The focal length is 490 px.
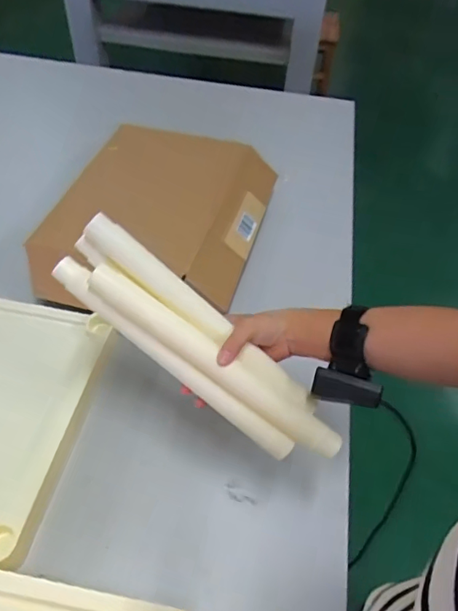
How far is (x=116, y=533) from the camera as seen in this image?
1.860 feet

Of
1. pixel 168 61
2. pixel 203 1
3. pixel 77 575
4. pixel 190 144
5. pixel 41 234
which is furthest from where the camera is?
pixel 168 61

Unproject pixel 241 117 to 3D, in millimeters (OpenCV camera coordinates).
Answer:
(32, -493, 1298)

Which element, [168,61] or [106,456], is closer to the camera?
[106,456]

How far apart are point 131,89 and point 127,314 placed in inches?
38.10

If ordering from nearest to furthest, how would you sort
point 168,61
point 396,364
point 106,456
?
point 396,364 → point 106,456 → point 168,61

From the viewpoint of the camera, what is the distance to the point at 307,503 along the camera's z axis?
600 millimetres

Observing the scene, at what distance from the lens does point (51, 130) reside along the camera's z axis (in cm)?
130.2

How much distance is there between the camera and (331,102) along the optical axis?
118.4 centimetres

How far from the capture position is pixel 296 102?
120.4 centimetres

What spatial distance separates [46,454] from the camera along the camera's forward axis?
600mm

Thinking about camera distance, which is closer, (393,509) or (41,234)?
(393,509)

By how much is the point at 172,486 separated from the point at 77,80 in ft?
3.556

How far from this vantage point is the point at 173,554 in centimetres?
56.8

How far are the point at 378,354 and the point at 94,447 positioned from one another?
1.186 feet

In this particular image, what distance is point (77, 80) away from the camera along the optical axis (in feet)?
4.156

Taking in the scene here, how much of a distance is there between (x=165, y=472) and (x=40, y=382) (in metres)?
0.213

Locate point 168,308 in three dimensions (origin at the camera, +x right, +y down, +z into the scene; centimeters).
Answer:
(-6.2, 0.3, 50.5)

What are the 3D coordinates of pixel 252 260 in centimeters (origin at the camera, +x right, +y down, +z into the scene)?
(5.9, -11.0, 120.6)

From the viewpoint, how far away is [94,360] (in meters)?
0.668

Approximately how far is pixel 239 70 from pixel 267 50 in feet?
0.603

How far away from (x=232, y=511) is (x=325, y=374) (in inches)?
8.60

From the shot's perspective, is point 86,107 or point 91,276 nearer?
point 91,276
